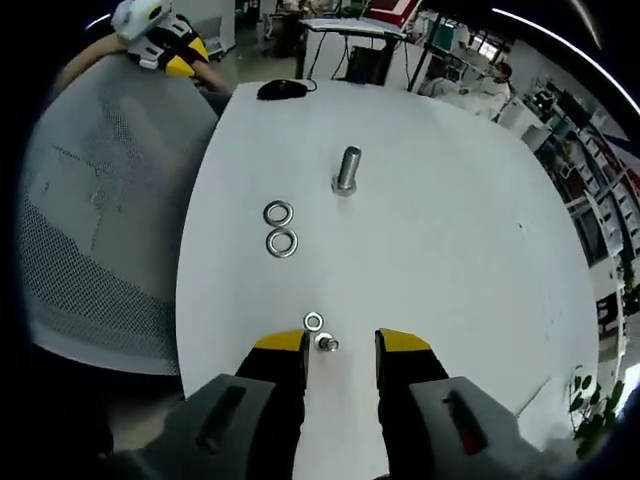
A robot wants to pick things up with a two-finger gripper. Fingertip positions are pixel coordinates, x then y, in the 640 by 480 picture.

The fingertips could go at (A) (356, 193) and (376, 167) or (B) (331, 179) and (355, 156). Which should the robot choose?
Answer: B

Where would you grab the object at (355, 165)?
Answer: [[335, 153], [363, 187]]

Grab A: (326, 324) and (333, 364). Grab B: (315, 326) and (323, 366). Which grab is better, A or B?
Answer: A

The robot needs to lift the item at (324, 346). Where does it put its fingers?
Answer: [[318, 330], [340, 360]]

